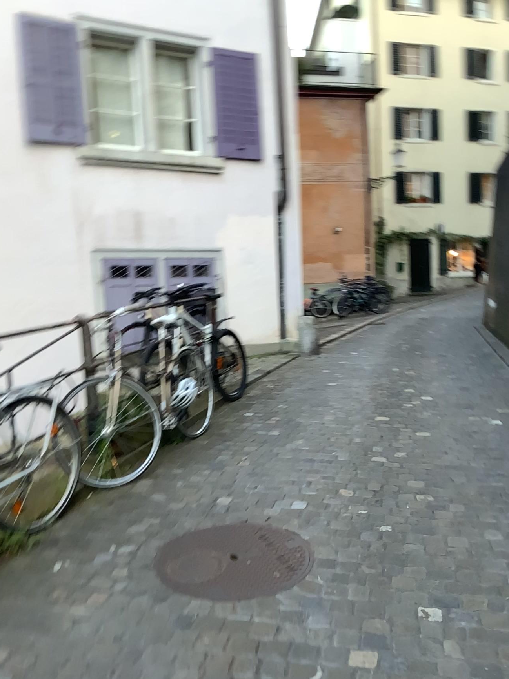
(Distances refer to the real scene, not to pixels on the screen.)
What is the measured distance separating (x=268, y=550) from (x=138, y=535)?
0.67 metres

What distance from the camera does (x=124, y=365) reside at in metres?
4.54

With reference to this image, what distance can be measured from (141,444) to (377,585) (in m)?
2.30

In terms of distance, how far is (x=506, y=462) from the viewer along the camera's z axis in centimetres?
381

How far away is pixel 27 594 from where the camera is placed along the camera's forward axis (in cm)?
260

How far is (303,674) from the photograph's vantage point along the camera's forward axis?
203cm

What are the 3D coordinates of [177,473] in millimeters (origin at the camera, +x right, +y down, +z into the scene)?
(-494, 857, 3987)

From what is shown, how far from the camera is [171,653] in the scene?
2155mm

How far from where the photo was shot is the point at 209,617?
7.77ft

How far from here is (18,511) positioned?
3071mm

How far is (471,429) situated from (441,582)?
7.00 feet

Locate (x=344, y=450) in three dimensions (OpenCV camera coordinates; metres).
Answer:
(0.61, 0.75, 4.23)

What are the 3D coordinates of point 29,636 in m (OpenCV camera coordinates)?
(-0.83, 1.09, 2.30)

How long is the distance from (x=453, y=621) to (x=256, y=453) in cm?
219

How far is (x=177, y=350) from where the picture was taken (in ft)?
15.5

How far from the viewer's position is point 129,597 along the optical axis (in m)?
2.54

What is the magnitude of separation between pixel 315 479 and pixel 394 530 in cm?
79

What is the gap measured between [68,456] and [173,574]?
1.05 metres
